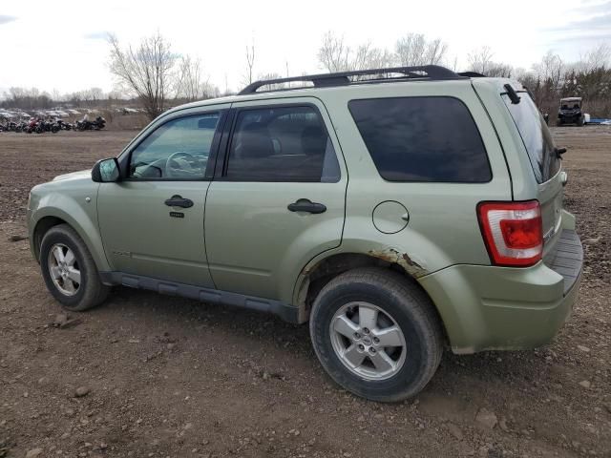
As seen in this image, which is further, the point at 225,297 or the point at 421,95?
the point at 225,297

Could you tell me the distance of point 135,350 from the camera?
3.77m

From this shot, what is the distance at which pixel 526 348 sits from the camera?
272cm

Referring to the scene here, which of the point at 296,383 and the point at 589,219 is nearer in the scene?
the point at 296,383

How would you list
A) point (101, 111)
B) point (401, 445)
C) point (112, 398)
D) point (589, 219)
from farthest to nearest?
point (101, 111)
point (589, 219)
point (112, 398)
point (401, 445)

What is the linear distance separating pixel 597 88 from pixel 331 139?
49078 millimetres

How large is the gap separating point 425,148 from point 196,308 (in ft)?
8.63

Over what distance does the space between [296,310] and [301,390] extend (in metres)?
0.52

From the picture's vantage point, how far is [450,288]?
8.69 ft

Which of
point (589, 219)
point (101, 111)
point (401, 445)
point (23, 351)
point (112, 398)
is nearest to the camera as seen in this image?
point (401, 445)

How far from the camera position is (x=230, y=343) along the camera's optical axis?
3812 mm

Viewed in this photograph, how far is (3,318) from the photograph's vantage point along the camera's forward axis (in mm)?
4371

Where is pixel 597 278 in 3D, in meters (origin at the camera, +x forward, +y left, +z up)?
(4.79, -2.83, -0.48)

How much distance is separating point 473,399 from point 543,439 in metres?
0.46

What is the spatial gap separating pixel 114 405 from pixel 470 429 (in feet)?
7.05

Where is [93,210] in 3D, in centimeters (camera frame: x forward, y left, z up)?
(408, 175, 15)

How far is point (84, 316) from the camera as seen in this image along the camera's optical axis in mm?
4379

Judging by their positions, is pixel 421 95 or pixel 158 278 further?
pixel 158 278

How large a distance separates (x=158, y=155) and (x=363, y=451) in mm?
2611

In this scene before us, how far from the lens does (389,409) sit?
299cm

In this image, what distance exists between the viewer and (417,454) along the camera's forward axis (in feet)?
8.59

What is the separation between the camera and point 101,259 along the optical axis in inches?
163

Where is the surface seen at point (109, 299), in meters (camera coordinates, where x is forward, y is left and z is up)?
(4.67, 1.85, -0.66)
